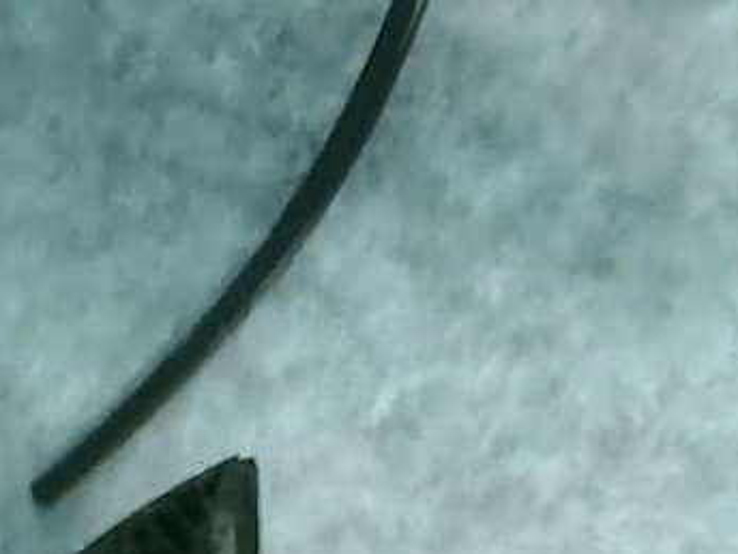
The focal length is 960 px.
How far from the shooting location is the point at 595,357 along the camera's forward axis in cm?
14.6

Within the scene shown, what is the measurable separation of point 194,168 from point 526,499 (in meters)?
0.073

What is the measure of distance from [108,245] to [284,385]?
1.30 inches

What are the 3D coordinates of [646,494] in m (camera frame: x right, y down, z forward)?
(0.044, 0.035, 0.154)

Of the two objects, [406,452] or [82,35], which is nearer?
[82,35]

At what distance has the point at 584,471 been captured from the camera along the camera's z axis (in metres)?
0.152

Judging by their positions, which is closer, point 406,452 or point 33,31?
point 33,31

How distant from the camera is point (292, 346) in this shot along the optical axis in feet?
0.469

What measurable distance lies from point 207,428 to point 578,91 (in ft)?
0.239

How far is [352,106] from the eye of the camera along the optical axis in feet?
0.419

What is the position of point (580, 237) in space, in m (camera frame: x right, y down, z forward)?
(0.030, -0.006, 0.140)

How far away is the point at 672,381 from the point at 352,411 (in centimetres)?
4.9

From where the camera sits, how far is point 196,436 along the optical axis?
147 millimetres

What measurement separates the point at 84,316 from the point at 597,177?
7.6cm

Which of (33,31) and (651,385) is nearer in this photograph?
(33,31)

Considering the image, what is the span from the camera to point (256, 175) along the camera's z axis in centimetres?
13.5

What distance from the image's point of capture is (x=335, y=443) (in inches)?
5.84

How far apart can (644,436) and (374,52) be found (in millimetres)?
73

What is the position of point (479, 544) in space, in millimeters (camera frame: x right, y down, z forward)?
(18, 43, 155)

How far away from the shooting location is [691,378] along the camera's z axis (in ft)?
0.486

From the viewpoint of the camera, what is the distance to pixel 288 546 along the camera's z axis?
15.3cm
